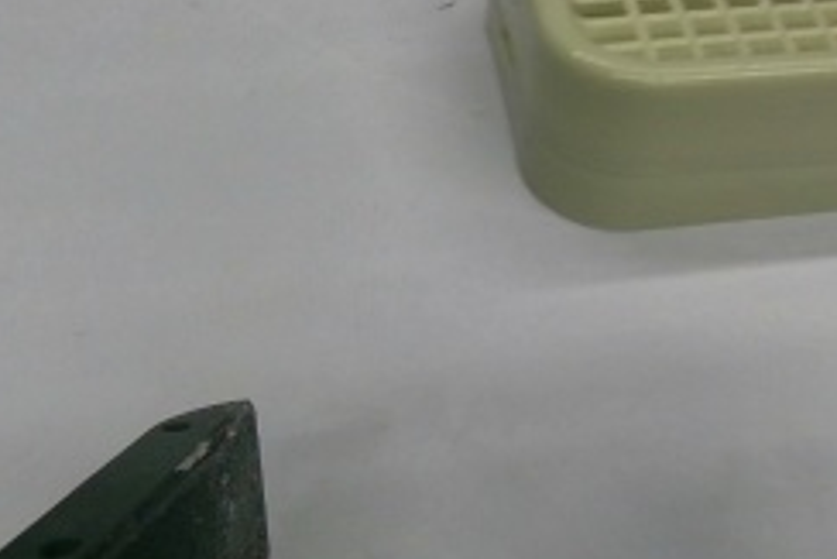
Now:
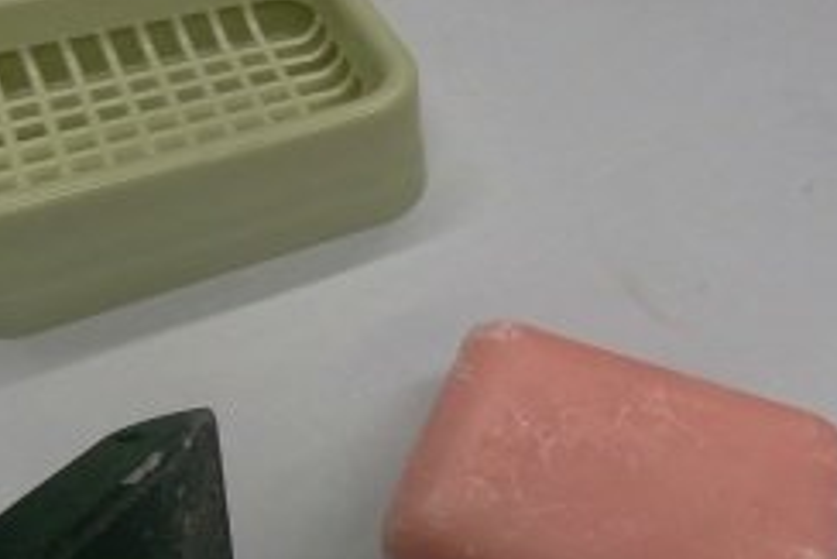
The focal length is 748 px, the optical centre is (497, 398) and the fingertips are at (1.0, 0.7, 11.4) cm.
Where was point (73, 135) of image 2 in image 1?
[701, 17]
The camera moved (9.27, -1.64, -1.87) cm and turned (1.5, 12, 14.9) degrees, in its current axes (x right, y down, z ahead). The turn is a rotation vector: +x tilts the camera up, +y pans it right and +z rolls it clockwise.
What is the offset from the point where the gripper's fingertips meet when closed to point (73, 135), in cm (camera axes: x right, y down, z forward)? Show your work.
Match in image 1: (701, 17)
Lens distortion: small
With the camera's turn undone = (701, 17) rotated by (-1.5, -12, -14.9) degrees = (442, 30)
Disparity in x = 442 - 73 = 369 px
Pixels from centre = 442 - 497 = -55 px
Depth = (focal length * move right - pixels from centre * move ahead) / disparity = (748 * 9.27 - (-55) * (-1.87)) / 369 = (6933.96 - 102.85) / 369 = 6831.11 / 369 = 18.5 cm
Right of the camera = (x - centre x) * depth / focal length = (73 - 497) * 18.5 / 748 = -10.5 cm
Down from the camera = (y - centre y) * depth / focal length = (135 - 398) * 18.5 / 748 = -6.5 cm
From the fingertips = (right, down, depth) - fingertips = (-10.5, -6.5, 18.5) - (1.0, 0.7, 11.4) = (-11.5, -7.2, 7.1) cm
Would the fingertips close on that exact spot? no
